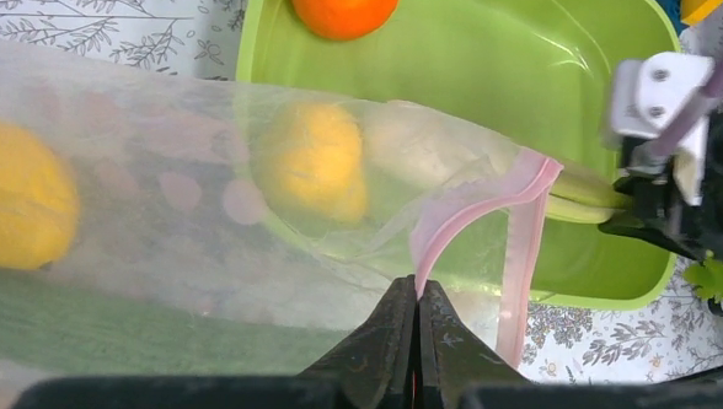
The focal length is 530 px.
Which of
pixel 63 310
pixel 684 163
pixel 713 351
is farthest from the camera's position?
pixel 713 351

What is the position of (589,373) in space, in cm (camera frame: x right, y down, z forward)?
(20.6, 15.3, 44.9)

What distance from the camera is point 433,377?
78 millimetres

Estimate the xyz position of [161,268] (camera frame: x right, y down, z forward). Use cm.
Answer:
(-11.8, 3.9, 32.9)

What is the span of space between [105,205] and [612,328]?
0.42m

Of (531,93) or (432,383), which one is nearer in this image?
(432,383)

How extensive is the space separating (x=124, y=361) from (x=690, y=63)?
1.130 ft

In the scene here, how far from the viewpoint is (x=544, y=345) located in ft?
1.44

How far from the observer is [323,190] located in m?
0.32

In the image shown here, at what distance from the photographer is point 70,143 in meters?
0.32

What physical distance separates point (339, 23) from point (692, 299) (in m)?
0.44

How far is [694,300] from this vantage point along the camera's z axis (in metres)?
0.50

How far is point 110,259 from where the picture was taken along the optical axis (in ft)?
1.07

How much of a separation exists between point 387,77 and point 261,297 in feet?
0.66

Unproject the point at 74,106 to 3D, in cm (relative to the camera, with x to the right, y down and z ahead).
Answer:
(-16.7, -5.7, 33.3)

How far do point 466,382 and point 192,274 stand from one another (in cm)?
28.0

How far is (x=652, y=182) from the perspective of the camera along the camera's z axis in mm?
275

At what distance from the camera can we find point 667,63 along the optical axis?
0.24 meters

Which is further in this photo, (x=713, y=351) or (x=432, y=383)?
(x=713, y=351)

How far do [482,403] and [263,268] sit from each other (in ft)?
1.00

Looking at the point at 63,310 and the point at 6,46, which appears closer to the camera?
the point at 63,310

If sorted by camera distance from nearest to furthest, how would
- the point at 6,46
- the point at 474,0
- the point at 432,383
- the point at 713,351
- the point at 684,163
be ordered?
the point at 432,383
the point at 684,163
the point at 6,46
the point at 474,0
the point at 713,351

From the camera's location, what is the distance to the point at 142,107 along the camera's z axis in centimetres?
34.2
